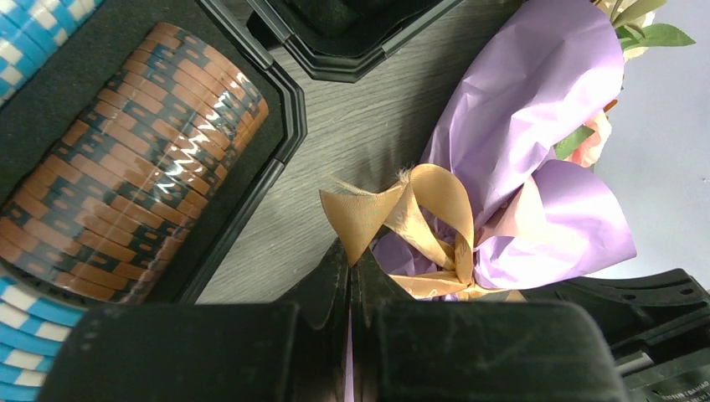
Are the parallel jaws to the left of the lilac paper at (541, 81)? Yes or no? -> Yes.
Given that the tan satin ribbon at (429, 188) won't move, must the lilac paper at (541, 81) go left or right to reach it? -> left
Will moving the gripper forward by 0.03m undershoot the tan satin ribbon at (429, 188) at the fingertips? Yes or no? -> Yes.
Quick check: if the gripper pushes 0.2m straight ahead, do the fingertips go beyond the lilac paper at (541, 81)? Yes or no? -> Yes.
